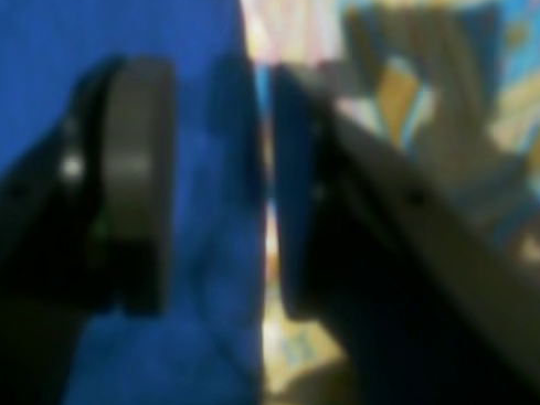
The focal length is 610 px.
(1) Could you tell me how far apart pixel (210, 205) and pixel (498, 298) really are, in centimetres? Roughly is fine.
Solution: 10 centimetres.
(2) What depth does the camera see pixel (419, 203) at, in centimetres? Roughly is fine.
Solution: 8 centimetres.
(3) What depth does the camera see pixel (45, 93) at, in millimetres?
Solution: 164 millimetres.
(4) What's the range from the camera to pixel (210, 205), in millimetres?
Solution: 164 millimetres.
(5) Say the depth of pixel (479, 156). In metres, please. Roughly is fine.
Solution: 0.18 metres.
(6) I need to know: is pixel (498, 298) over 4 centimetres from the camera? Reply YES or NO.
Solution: YES.
